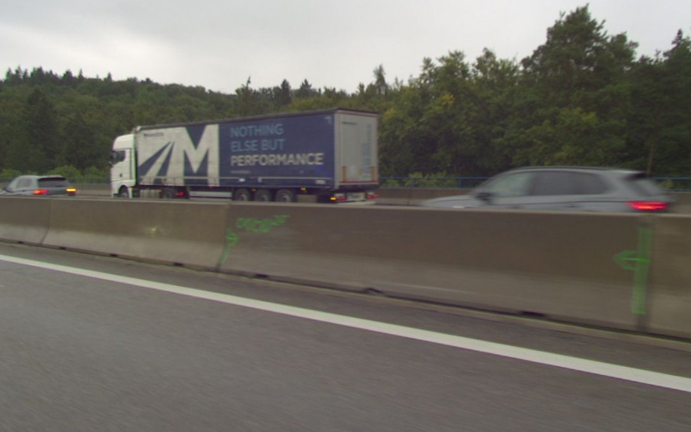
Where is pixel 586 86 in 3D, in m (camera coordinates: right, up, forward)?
(13.96, 7.32, 36.25)

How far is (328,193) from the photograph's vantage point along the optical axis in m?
23.9

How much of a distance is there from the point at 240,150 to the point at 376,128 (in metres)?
7.29

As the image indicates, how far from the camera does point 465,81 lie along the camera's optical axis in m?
41.7

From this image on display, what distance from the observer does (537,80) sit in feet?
141

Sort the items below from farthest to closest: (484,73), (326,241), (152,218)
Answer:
(484,73)
(152,218)
(326,241)

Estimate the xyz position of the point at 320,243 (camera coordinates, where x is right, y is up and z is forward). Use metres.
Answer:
(-0.33, -0.35, 8.30)

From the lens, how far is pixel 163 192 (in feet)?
106

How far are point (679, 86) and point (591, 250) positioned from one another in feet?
120

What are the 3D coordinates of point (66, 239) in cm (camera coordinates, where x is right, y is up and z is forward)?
(-564, -46, 1274)

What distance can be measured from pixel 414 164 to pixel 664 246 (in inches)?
722

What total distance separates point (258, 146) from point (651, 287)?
71.9ft

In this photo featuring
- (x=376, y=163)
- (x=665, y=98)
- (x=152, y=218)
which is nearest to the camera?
(x=152, y=218)

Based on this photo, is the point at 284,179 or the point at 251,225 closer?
the point at 251,225

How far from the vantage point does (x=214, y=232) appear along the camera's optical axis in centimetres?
967

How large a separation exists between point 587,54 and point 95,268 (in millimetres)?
33309

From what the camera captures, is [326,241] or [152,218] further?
[152,218]

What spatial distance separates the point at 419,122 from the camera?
24.1 meters

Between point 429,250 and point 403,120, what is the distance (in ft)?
52.0

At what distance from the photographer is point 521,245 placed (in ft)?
21.0

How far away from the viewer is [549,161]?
35.8 m

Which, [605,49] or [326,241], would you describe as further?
[605,49]

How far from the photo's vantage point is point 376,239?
759 centimetres
